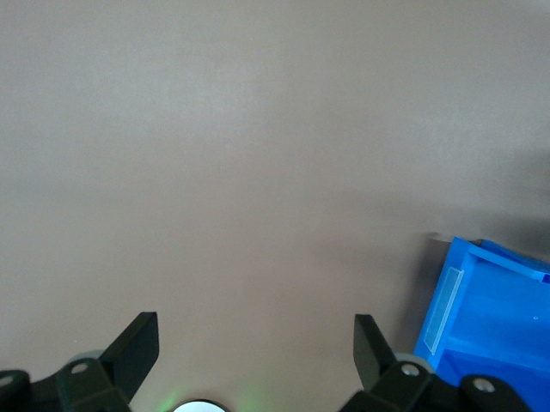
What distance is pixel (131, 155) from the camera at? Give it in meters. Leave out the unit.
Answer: 0.596
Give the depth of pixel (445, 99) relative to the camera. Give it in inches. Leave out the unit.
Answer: 21.3
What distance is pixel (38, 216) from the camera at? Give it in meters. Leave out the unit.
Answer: 0.631
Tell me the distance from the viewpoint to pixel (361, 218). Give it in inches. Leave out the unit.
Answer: 23.1
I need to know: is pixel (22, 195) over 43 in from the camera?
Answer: no
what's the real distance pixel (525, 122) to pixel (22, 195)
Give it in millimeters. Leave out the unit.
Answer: 898
